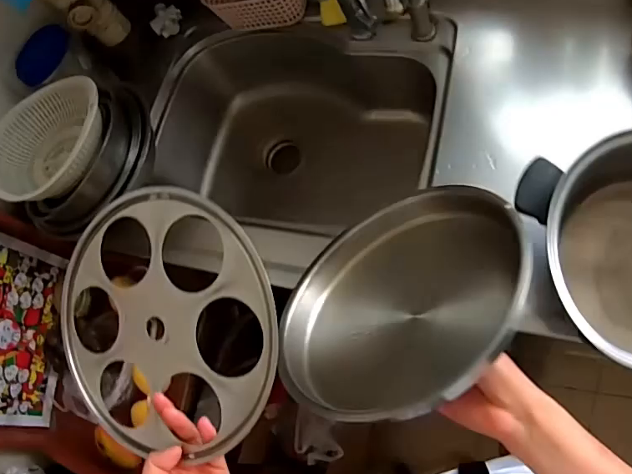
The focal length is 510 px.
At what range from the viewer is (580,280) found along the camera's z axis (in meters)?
0.567

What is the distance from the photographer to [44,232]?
83.8cm

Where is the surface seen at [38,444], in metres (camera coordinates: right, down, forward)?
(-0.558, 0.412, 0.858)

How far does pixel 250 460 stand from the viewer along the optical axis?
46.02 inches

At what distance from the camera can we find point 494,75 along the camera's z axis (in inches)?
42.26

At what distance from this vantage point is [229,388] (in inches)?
15.94

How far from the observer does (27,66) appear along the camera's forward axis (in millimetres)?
814

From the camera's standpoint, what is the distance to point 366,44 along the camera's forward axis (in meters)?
0.811

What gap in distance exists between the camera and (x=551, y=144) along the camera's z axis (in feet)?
3.790

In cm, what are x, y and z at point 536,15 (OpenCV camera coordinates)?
(41.8, -42.3, 84.6)

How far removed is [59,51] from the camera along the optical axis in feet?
2.680

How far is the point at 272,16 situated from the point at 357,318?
57.8 cm

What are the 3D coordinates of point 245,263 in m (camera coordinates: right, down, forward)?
(-0.055, 0.021, 0.396)
